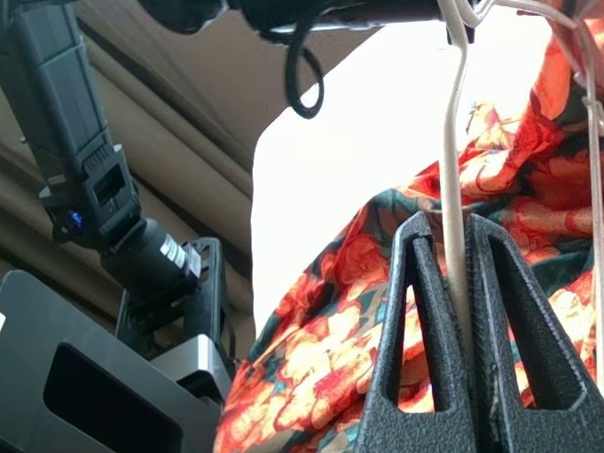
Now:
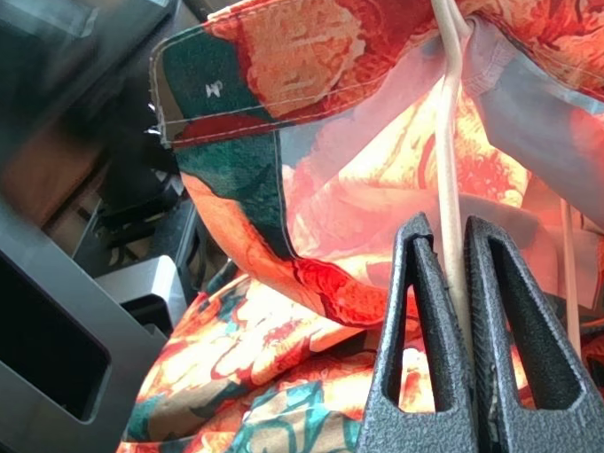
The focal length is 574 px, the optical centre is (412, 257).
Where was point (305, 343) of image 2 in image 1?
[352, 388]
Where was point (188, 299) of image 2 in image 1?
[229, 368]
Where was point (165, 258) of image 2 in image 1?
[202, 336]
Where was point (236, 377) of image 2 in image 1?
[299, 425]
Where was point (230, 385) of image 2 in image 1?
[295, 433]
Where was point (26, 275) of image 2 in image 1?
[109, 374]
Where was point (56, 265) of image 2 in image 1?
[126, 360]
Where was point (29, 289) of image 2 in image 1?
[113, 386]
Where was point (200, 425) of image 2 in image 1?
out of view
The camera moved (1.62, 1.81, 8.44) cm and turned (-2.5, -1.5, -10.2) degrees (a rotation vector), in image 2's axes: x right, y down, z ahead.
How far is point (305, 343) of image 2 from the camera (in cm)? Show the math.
Match in image 1: (352, 388)
Lens distortion: small
Corrected for the turn = (352, 388) rotated by (2.5, 1.5, 10.2) degrees = (348, 351)
Shift in x = 348 − 305 = 43 px
Pixels from centre = 348 − 412 = -64 px
Depth = (focal length × move right − pixels from centre × move ahead) / shift = (574 × 1.62 − (-64) × 8.44) / 43 = (929.88 − (-540.16)) / 43 = 1470.04 / 43 = 34.2 cm
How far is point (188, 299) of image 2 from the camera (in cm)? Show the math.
Match in image 1: (229, 368)
Lens distortion: small
Corrected for the turn = (229, 368) rotated by (2.5, 1.5, 10.2) degrees = (232, 309)
Shift in x = 232 − 188 = 44 px
Pixels from centre = 232 − 412 = -180 px
Depth = (focal length × move right − pixels from centre × move ahead) / shift = (574 × 1.62 − (-180) × 8.44) / 44 = (929.88 − (-1519.2)) / 44 = 2449.08 / 44 = 55.7 cm
